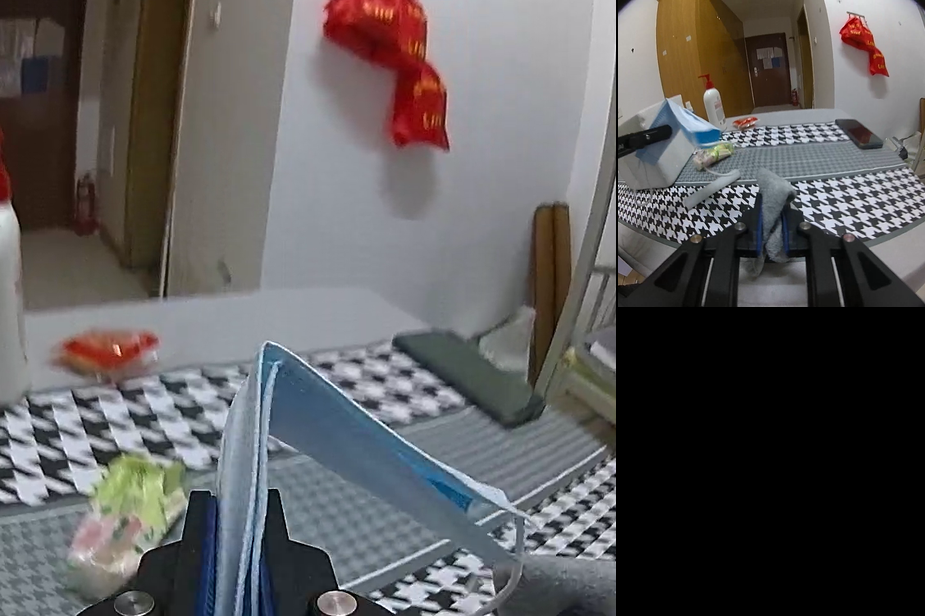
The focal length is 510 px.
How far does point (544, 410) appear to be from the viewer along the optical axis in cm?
45.7

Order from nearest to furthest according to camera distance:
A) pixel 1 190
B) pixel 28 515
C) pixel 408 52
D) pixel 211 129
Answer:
pixel 28 515 < pixel 1 190 < pixel 408 52 < pixel 211 129

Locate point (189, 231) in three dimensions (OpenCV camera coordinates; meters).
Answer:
(-0.459, -0.309, 1.936)

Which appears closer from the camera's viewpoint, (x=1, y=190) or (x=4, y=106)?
(x=1, y=190)

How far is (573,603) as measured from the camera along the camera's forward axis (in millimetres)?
158

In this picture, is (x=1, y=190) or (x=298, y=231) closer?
(x=1, y=190)

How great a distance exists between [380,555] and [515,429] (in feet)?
0.694

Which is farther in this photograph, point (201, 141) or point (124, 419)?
point (201, 141)

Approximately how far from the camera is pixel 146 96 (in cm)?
246.0

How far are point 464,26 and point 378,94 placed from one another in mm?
485

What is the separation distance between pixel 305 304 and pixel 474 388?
0.229 m

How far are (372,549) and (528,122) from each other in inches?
80.48

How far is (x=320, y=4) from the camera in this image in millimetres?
1239

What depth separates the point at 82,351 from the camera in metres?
0.377

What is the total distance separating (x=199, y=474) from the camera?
0.970 ft

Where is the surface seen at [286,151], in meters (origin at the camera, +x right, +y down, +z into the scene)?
(-0.049, -0.437, 1.364)

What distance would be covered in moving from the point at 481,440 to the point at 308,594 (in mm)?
346

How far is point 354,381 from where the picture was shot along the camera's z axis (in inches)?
17.52

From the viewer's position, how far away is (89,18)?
2978mm

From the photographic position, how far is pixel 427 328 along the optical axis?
58.3 cm

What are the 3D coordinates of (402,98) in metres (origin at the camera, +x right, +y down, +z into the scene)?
(0.306, -0.644, 1.446)

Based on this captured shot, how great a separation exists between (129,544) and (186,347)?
25.6 centimetres

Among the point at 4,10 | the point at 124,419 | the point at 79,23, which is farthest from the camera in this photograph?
the point at 79,23
